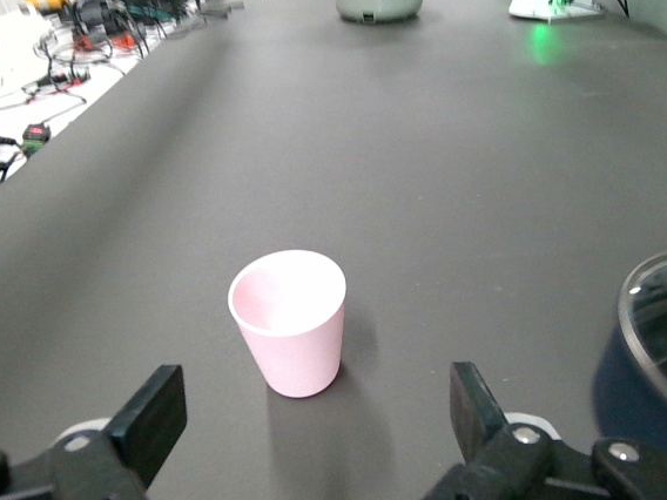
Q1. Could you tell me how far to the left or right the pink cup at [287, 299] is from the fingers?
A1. 1.4 in to the left

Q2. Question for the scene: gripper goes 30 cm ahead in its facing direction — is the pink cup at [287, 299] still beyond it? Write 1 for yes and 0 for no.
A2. 0

